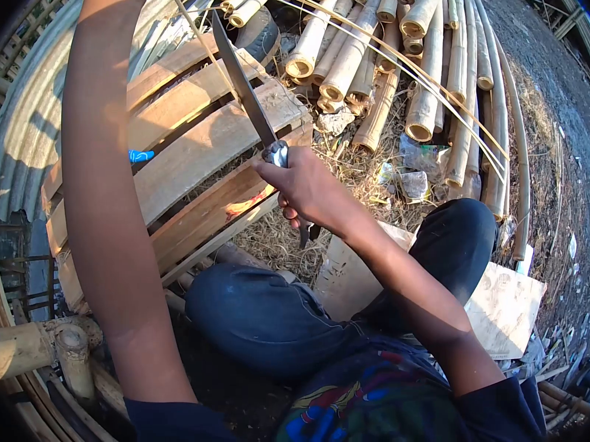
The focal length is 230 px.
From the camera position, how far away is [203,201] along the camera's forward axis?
31.1 cm

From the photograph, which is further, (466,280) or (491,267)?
(491,267)

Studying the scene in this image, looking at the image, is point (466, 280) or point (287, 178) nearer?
point (287, 178)

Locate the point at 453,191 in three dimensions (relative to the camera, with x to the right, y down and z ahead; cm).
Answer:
(56.2, -10.4, 65.8)

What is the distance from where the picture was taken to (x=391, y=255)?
214 mm

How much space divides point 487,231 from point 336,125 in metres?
0.550

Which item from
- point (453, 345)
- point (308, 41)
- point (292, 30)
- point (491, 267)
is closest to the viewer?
point (453, 345)

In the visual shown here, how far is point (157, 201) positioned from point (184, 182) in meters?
0.050

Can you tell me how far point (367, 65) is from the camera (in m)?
0.624

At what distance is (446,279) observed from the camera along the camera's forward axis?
0.308 metres

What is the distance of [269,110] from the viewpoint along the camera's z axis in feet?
0.989

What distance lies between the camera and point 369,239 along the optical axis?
0.697 feet

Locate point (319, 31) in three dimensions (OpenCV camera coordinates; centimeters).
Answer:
(6.3, -53.2, 46.9)

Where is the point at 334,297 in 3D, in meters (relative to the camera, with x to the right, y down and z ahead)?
(0.121, 0.239, 0.670)

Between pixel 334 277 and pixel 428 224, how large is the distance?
37.2cm

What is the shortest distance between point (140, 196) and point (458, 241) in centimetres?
49.5

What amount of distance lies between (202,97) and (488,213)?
51.2cm

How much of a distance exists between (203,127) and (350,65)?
453 mm

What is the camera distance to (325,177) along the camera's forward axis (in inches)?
9.00

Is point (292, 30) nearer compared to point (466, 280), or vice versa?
point (466, 280)

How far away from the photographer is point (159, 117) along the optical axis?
30.3 cm

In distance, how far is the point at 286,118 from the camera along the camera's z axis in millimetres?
300

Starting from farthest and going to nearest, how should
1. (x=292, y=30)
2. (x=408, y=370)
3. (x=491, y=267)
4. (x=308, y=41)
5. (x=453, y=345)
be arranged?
(x=292, y=30) → (x=491, y=267) → (x=308, y=41) → (x=408, y=370) → (x=453, y=345)
